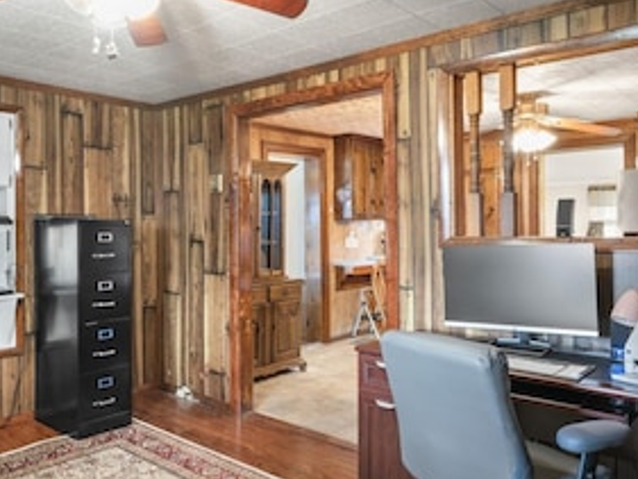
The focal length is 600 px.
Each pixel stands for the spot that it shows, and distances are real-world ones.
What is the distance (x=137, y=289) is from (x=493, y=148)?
14.3 ft

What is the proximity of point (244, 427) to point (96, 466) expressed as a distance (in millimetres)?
1060

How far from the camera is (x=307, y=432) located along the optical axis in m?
4.06

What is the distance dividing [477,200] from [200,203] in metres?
2.25

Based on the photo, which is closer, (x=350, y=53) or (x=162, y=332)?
(x=350, y=53)

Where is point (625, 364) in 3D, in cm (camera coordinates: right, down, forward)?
(114, 47, 238)

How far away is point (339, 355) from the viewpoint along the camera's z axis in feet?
21.1

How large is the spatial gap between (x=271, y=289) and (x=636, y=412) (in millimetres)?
3468

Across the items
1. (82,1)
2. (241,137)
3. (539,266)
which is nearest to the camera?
(82,1)

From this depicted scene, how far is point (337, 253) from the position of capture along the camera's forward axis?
7.03 meters

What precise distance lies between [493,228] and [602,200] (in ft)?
4.34

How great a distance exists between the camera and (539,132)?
15.5 ft

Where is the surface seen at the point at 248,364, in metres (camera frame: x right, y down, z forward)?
(-0.56, 0.94, 4.55)

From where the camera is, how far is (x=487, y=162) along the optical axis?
7313 millimetres

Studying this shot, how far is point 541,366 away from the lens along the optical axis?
100 inches

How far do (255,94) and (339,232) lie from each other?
3.02m

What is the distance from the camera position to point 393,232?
3.51 m

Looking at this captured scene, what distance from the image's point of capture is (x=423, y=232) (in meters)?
3.41

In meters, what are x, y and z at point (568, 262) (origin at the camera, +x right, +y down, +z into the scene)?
(1.09, 0.10, 2.77)

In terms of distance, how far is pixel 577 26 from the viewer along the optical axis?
114 inches

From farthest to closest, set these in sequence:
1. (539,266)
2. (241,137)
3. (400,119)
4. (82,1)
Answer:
1. (241,137)
2. (400,119)
3. (539,266)
4. (82,1)

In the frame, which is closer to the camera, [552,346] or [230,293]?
[552,346]
